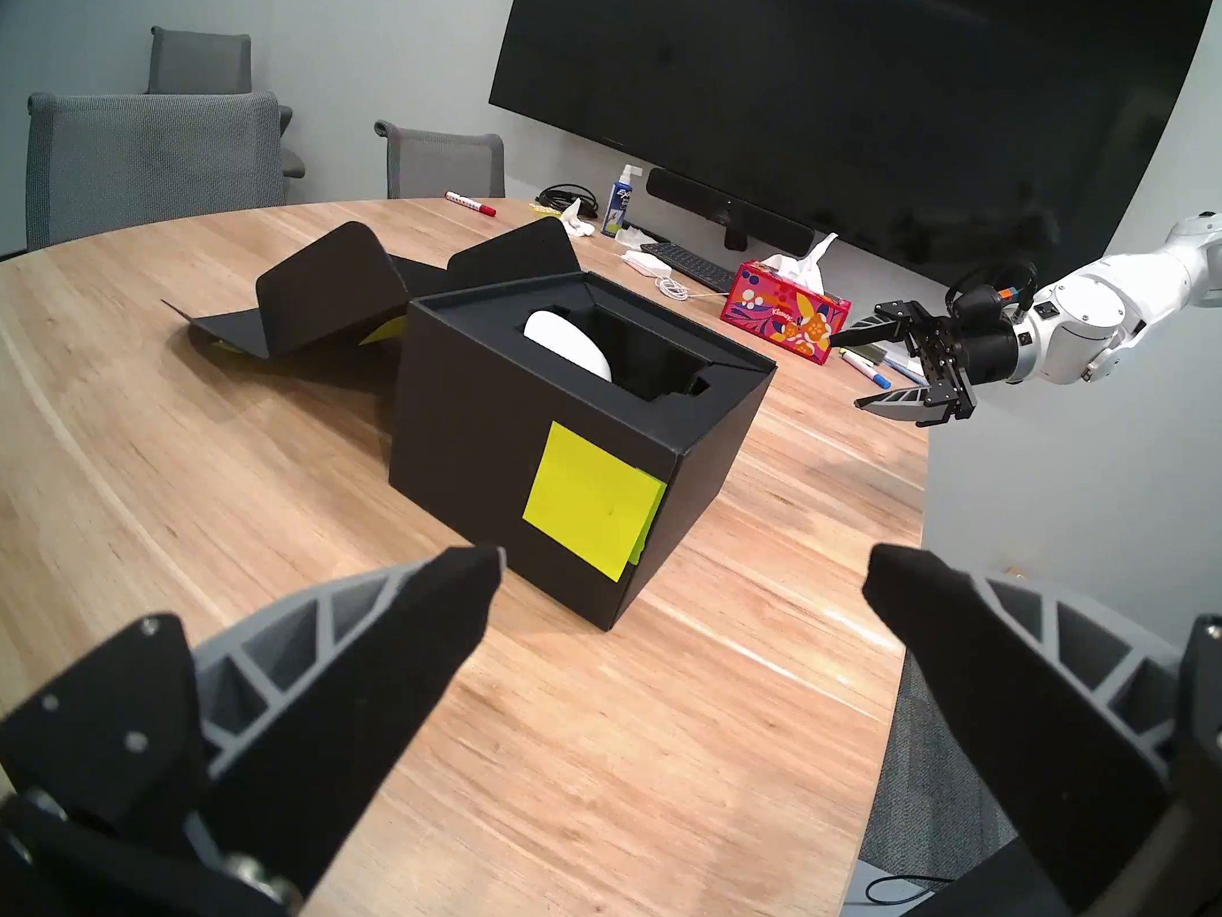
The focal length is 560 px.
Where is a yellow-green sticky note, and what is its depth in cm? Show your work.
Position in the image: (589, 502)
Opposite edges: (536, 473), (646, 535)
Apparent size = √((646 − 536)² + (535 − 473)²) = 126 px
Physical size ≈ 8.2 cm
Distance from the camera = focal length × physical size / apparent size = 560 × 8.2 / 126 = 36.4 cm
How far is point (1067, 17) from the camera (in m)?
1.022
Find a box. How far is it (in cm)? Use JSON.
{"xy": [768, 304], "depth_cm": 108.8}
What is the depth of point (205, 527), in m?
0.319
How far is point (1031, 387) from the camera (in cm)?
140.3
